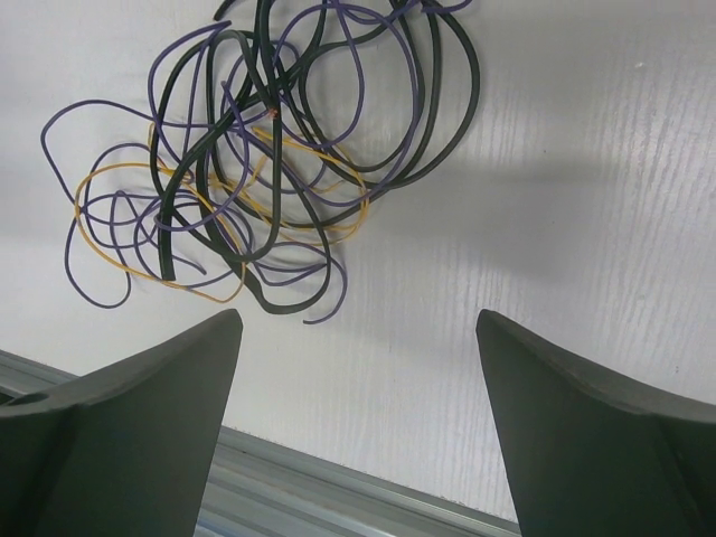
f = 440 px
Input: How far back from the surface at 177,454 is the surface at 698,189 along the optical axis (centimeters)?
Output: 6.8
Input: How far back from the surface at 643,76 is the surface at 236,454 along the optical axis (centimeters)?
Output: 14.2
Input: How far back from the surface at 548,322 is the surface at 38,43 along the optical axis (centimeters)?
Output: 6.9
